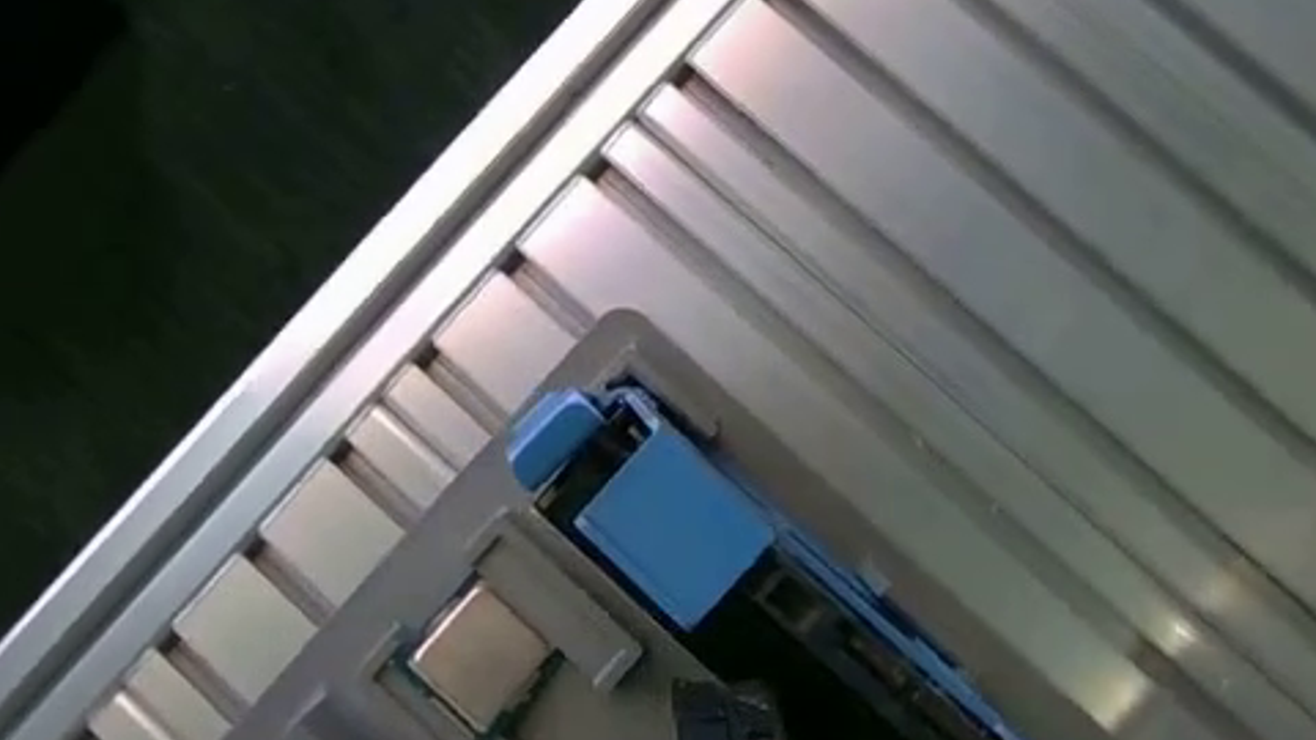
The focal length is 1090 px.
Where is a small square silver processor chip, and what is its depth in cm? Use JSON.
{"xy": [478, 659], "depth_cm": 31.2}
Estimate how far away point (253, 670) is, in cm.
32.9
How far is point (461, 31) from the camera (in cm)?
116.5
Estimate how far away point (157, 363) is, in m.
1.140
